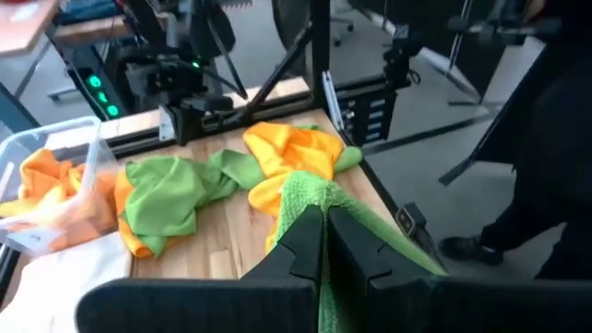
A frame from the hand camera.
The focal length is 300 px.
Input: Could you figure out which of the point at x=421, y=96 and the point at x=442, y=161 is farther away?
Output: point at x=421, y=96
Input: Could you figure out which of the point at x=291, y=146 and the point at x=272, y=56 is farther away?
Output: point at x=272, y=56
Input: Could you figure out which of the point at x=81, y=87 and the point at x=334, y=107 is farther away?
Output: point at x=81, y=87
Input: So how far away from us is the point at x=479, y=206 in this picture (metres)?
Output: 1.68
Input: what is distance between the point at x=421, y=96 and the point at x=272, y=56
Answer in metres.
Output: 1.35
